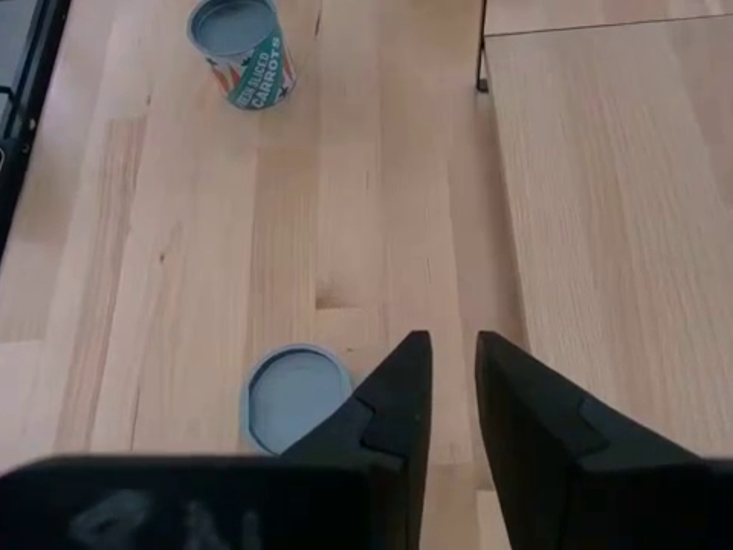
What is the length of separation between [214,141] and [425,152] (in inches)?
6.37

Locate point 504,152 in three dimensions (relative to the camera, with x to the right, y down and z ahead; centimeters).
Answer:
(8.3, -7.3, 29.0)

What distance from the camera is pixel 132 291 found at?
350 mm

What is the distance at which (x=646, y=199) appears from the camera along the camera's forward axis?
10.38 inches

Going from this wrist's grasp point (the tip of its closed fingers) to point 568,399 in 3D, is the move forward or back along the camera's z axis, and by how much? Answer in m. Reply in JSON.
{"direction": "back", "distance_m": 0.037}

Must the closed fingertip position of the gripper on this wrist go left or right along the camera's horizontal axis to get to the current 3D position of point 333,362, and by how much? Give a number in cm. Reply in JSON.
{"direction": "left", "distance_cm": 3.8}

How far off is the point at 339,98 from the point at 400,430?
1.187 feet

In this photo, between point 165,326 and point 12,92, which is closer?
point 165,326

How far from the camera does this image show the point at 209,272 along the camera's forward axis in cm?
34.9

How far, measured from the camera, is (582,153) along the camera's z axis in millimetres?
283

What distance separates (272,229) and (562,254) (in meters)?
0.196

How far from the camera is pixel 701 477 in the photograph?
0.035 m

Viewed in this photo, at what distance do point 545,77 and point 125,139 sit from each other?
0.317 m

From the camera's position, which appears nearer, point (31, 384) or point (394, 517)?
point (394, 517)

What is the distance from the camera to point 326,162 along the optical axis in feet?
1.209

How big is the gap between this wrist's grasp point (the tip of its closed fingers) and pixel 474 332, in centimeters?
19.9

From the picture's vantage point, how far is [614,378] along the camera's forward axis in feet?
0.746

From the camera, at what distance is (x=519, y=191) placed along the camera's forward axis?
278 mm

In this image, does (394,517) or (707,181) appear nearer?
(394,517)

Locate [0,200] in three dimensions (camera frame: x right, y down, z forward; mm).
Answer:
(-270, -55, 389)

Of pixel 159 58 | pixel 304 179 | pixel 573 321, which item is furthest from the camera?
pixel 159 58

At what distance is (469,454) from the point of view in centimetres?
26.8

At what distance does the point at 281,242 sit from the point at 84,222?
151 millimetres

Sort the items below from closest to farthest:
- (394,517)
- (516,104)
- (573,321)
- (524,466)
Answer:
(394,517) < (524,466) < (573,321) < (516,104)

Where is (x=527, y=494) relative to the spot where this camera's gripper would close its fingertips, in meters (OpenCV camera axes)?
(0.004, 0.014, -0.036)

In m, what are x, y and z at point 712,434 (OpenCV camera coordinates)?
(0.158, 0.073, 0.212)

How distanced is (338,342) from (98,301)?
168 millimetres
